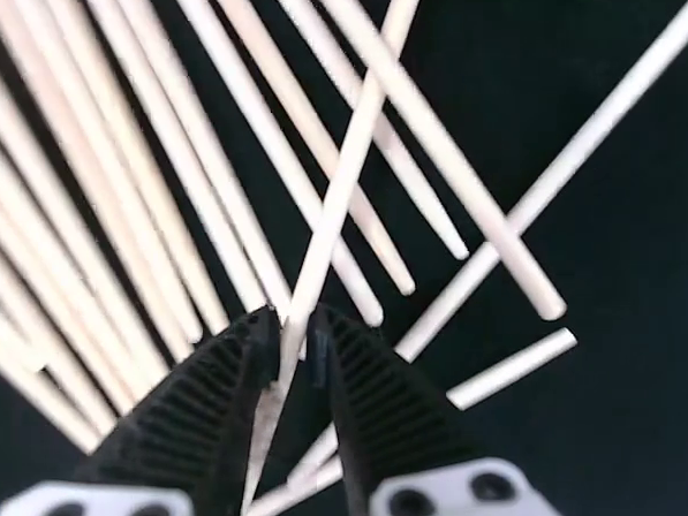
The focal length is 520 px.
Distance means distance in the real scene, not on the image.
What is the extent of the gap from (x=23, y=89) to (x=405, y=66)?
0.093 m

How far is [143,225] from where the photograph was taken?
0.135m

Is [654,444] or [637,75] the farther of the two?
[654,444]

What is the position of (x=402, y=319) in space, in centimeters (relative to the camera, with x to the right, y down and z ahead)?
(1.8, 1.9, 15.8)

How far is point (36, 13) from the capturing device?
116 millimetres

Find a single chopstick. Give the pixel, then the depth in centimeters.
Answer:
[347, 180], 13.2 centimeters

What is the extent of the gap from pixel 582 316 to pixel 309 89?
108mm

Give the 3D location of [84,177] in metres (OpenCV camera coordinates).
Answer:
(-0.065, -0.020, 0.129)

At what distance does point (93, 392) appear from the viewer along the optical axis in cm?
15.1

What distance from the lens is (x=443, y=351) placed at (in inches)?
6.40

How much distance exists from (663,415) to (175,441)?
0.553 feet

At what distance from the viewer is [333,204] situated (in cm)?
13.1

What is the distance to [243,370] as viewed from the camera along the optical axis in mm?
107

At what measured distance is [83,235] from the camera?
0.135 meters

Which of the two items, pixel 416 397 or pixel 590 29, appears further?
pixel 590 29

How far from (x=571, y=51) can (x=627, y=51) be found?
0.016m

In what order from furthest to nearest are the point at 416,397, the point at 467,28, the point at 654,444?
the point at 654,444, the point at 467,28, the point at 416,397

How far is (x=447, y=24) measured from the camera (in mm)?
133
